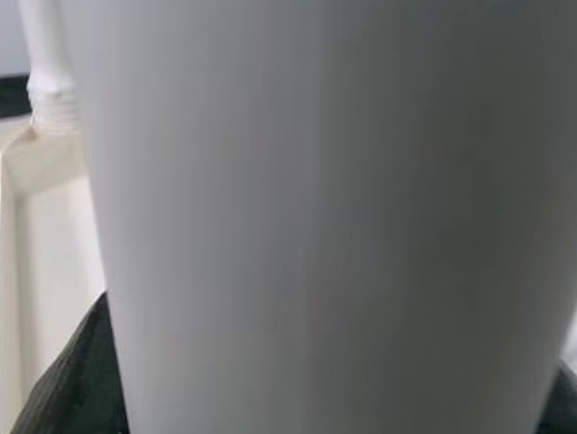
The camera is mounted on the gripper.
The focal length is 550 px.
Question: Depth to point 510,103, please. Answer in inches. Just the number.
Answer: 1.8

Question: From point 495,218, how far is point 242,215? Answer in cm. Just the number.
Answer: 2.3

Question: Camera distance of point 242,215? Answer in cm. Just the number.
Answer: 5.0

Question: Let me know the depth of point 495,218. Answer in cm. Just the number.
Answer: 5.1

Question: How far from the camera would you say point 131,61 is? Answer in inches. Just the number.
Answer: 1.9

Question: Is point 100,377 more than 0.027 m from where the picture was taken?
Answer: Yes

